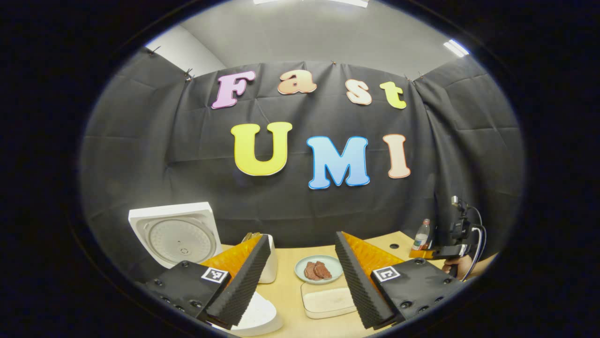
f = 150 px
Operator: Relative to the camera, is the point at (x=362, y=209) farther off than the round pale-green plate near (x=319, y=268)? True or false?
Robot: true
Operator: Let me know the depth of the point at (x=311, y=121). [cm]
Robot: It's 83.0 cm away.
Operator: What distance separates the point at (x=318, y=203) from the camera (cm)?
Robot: I'd estimate 81.8 cm.
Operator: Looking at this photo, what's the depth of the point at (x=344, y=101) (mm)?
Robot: Roughly 830 mm.
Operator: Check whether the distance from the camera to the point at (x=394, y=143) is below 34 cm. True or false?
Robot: false
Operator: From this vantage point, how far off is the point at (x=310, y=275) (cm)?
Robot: 46.7 cm or so.
